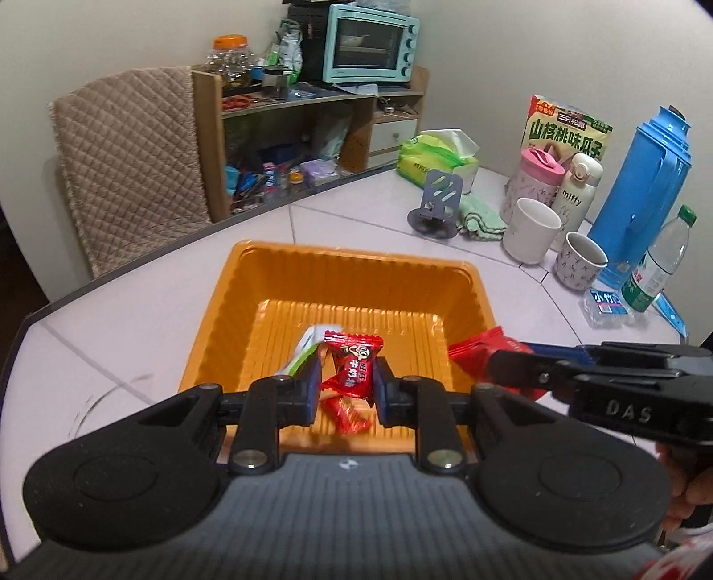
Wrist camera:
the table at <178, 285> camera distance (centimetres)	38.2
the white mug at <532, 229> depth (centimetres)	44.4
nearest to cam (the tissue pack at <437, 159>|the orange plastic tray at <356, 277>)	orange plastic tray
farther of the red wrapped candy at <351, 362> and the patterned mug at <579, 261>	patterned mug
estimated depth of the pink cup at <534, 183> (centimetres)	50.1
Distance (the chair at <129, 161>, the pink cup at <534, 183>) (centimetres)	100.0
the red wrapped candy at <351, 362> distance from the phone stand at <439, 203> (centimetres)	39.6
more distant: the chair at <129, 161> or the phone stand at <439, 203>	chair
